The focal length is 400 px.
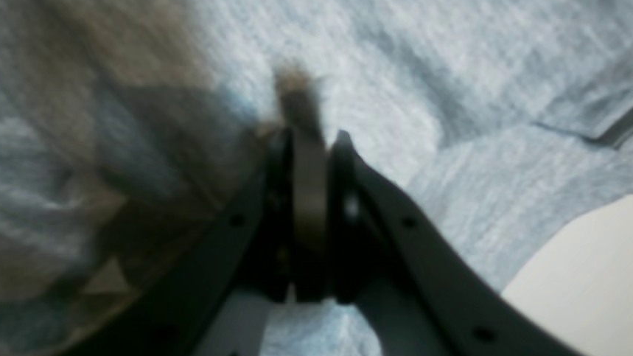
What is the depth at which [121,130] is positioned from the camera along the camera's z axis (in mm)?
136

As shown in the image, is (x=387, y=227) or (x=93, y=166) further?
(x=93, y=166)

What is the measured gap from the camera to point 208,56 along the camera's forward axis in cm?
13.2

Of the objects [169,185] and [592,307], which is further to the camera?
[592,307]

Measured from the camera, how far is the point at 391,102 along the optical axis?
13.9 centimetres

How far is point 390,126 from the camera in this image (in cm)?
13.9

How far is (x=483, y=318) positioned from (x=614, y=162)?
154 millimetres

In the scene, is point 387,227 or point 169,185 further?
point 169,185

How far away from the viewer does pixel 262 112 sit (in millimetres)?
136

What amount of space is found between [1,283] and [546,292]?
24.1cm

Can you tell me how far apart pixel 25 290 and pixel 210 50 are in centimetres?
11.2

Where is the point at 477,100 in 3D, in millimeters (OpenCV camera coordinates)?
(58, -28, 146)

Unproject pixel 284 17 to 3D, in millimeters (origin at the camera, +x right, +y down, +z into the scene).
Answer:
(-10, -52, 132)

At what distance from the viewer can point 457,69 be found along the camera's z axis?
141mm

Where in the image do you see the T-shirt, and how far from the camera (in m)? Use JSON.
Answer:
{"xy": [475, 35], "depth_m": 0.141}

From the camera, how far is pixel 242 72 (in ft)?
0.442

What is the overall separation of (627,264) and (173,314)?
0.769 ft

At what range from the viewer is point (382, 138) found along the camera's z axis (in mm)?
140
